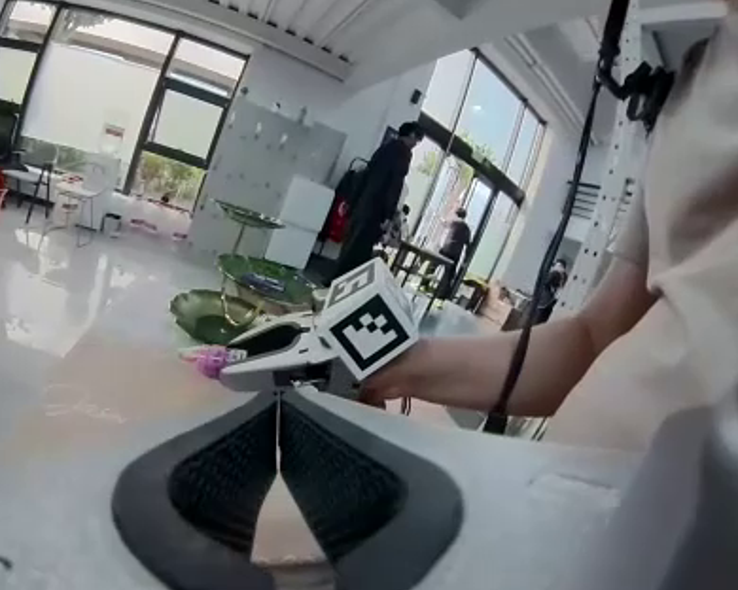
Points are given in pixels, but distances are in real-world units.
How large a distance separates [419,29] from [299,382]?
2.89 meters

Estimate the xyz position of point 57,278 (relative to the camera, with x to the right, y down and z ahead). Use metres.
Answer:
(-2.134, -0.030, 1.246)

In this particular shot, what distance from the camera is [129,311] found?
17.65 inches

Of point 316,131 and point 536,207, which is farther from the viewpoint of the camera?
point 536,207

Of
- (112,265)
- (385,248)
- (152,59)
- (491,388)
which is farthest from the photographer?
(385,248)

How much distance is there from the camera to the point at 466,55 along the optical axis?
400.0 cm

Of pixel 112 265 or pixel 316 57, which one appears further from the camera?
pixel 316 57

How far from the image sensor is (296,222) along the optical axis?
118.50 inches

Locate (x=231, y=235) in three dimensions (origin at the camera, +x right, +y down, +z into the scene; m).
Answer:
(-1.455, -0.631, 2.776)

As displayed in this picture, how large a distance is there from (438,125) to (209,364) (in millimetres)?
4970

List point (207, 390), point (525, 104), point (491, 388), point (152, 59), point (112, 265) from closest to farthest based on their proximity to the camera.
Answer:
point (491, 388) → point (207, 390) → point (112, 265) → point (152, 59) → point (525, 104)

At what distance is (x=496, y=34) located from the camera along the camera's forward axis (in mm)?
1502

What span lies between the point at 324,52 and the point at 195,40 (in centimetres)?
162.3

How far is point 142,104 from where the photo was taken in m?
2.18

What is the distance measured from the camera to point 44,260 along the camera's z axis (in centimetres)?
126.9

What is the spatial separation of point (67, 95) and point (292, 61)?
288.3 cm

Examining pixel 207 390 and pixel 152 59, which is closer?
pixel 207 390

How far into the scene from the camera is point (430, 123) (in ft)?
13.53

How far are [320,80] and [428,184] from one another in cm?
238.0

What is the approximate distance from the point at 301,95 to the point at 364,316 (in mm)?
3599

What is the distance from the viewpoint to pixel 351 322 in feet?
0.79

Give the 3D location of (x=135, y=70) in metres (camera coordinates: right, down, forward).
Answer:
(-2.579, -2.647, 1.960)

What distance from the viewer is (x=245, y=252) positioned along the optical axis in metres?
2.93
